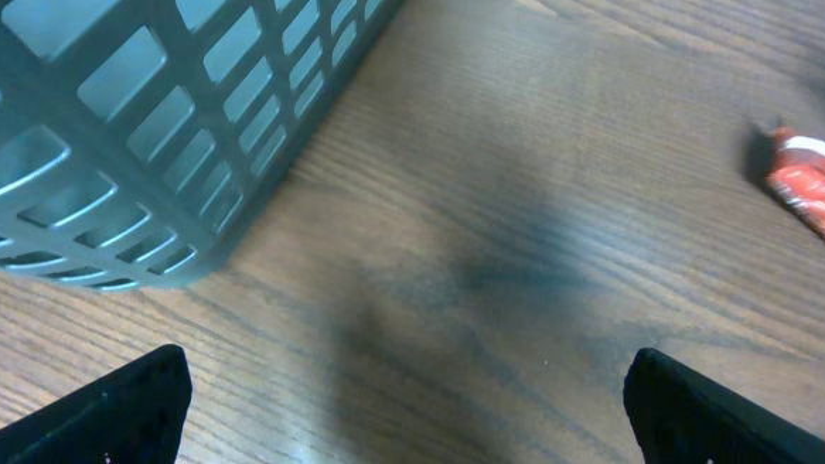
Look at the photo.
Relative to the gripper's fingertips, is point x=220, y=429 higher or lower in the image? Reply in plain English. In the image, point x=220, y=429 appears lower than the gripper's fingertips.
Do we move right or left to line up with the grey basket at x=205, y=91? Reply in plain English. From the hand's current position, the grey basket at x=205, y=91 is to the left.
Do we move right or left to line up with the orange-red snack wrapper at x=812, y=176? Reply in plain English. From the hand's current position, the orange-red snack wrapper at x=812, y=176 is to the right.
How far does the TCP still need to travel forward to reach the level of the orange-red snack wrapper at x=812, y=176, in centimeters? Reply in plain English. Looking down the gripper's axis, the fingertips are behind the orange-red snack wrapper at x=812, y=176 by 15.2cm.
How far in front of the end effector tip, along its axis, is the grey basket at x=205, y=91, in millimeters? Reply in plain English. The remaining forward travel before the fingers are even with the grey basket at x=205, y=91 is 72mm.
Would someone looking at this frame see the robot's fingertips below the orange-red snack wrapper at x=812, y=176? Yes.
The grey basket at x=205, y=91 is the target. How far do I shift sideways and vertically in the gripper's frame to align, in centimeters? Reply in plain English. Aligning the claw with the grey basket at x=205, y=91 in the gripper's own frame takes 6.1cm left and 4.3cm up.
